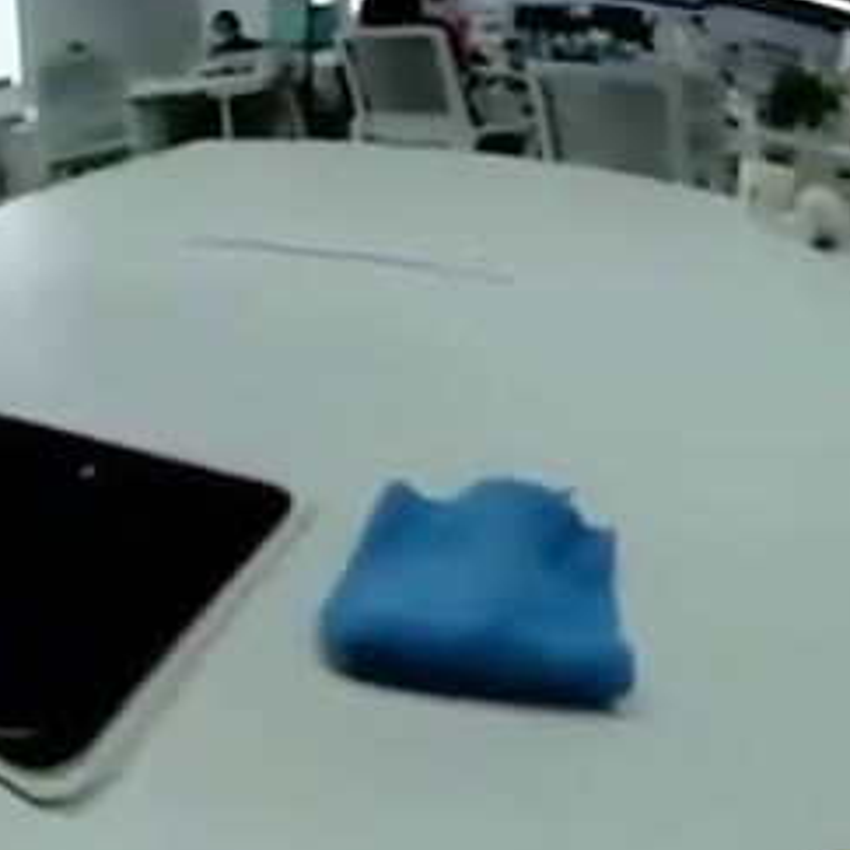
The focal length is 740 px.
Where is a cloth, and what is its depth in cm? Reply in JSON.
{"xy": [484, 592], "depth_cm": 23.2}
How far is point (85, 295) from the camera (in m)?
0.531
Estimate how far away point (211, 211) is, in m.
0.744
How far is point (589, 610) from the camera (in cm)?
23.4
